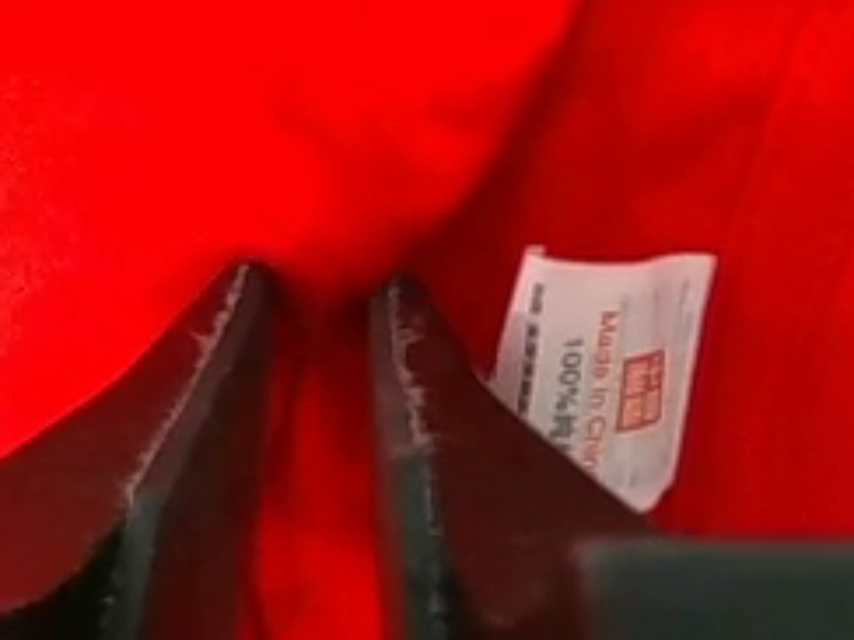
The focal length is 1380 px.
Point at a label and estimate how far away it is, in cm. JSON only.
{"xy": [614, 368], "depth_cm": 13.4}
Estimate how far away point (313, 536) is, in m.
0.155
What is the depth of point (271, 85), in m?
0.141
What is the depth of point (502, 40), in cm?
13.2
